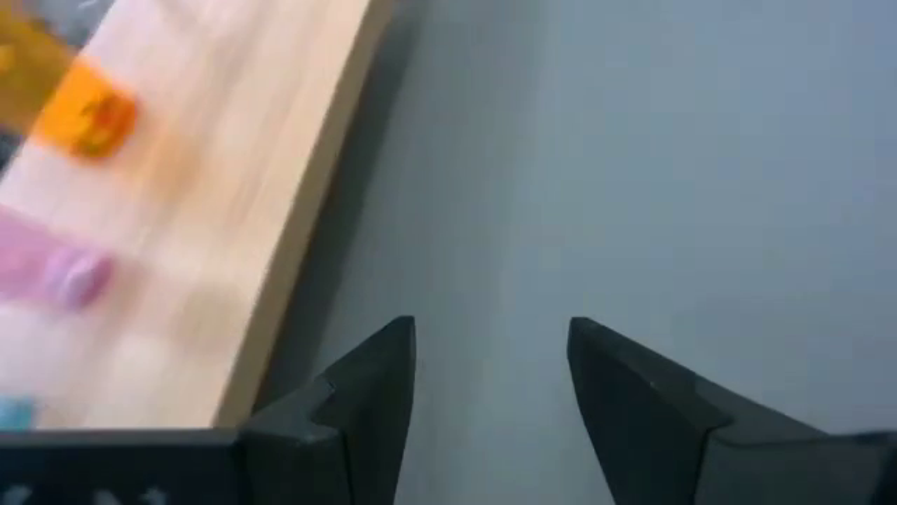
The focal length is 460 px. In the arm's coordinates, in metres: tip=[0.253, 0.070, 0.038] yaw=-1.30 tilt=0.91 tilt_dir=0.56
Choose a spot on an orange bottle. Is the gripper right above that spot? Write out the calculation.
Orange bottle: pixel (86, 114)
Going straight down, the gripper lands at: (528, 375)
Error right in the image ≈ -0.165 m
Error up in the image ≈ 0.107 m
Image right, in the arm's axes = (cos(yaw), sin(yaw)) = (cos(-1.30), sin(-1.30)) = (0.267, -0.964)
Image up, in the arm's axes = (-sin(yaw), cos(yaw)) = (0.964, 0.267)
Move = error right × image right + error up × image up = -0.165 × (0.267, -0.964) + 0.107 × (0.964, 0.267) = (0.059, 0.188) m
Target = tip + move = (0.253, 0.070) + (0.059, 0.188) = (0.312, 0.258) m
Length of the move = √(0.059² + 0.188²) = 0.197 m
Lined up (within 0.02 m)? 0.197 ≥ 0.02, so no
